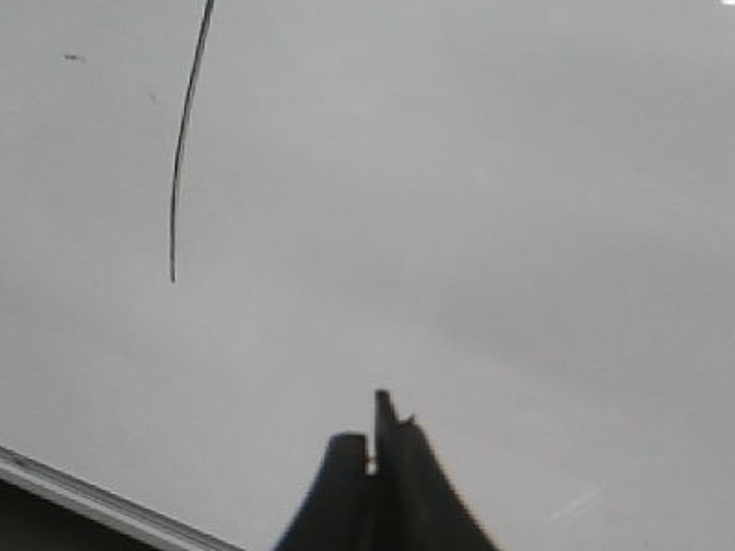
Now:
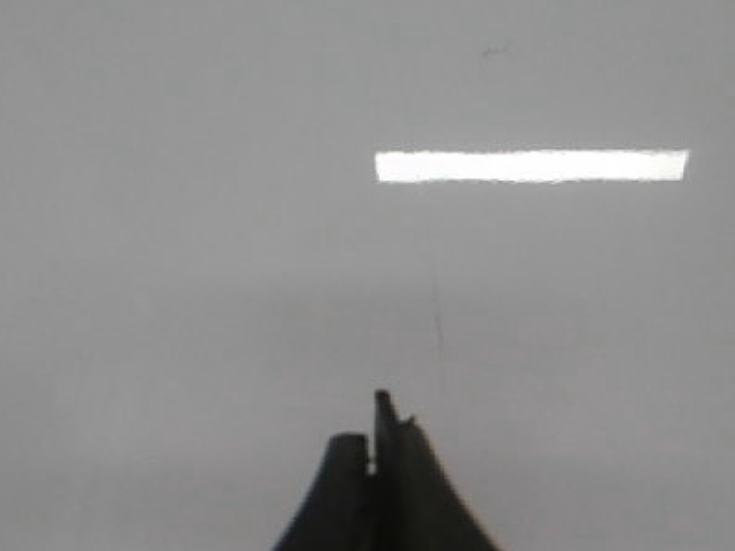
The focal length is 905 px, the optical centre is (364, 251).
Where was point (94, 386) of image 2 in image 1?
[488, 370]
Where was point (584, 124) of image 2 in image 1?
out of view
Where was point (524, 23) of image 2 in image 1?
out of view
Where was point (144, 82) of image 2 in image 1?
[597, 102]
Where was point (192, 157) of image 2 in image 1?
[628, 189]
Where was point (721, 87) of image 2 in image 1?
out of view
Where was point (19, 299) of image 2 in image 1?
[437, 274]
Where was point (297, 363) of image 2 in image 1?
[685, 412]
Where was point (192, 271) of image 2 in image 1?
[602, 297]
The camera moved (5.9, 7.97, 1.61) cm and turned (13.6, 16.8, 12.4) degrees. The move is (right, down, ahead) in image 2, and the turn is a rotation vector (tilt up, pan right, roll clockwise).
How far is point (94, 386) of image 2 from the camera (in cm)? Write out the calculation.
In image 1: (488, 370)
Lens distortion: small
With the camera's turn undone = (488, 370) rotated by (-13.6, -16.8, -12.4) degrees = (270, 597)
Parallax in y = 597 - 386 = 211 px
Pixels from centre = 597 - 251 = 346 px
Depth = (focal length × move down - pixels from centre × move ahead) / parallax = (905 × 7.97 - 346 × 1.61) / 211 = (7212.85 - 557.06) / 211 = 6655.79 / 211 = 31.5 cm
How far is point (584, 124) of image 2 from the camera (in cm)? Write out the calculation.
In image 1: out of view, so can't triangulate
Depth ≈ 30.0 cm
